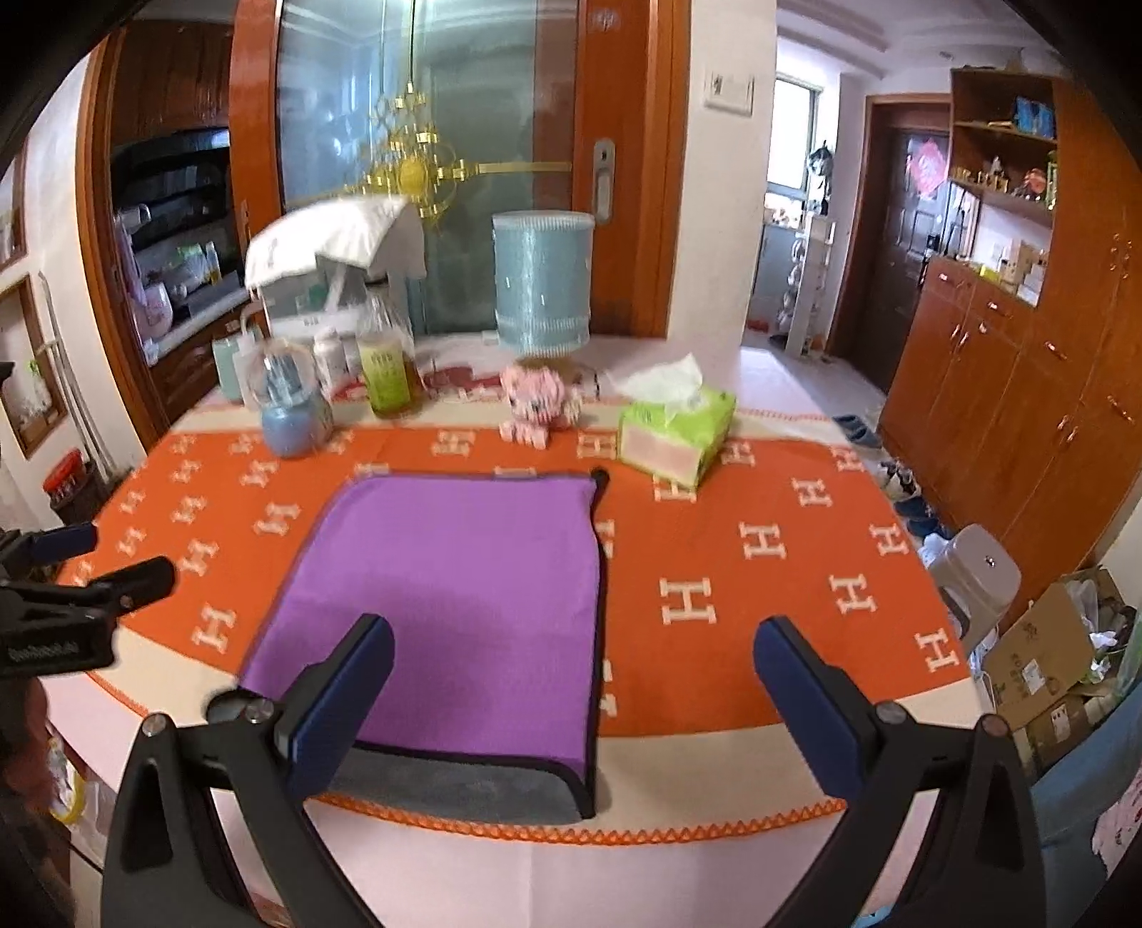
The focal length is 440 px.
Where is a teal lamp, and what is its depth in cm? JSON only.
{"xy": [541, 246], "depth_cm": 48.2}
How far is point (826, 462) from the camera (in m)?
0.514
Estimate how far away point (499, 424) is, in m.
0.555
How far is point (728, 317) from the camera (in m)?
0.780
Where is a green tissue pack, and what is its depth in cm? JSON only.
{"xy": [671, 442], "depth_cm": 44.7}
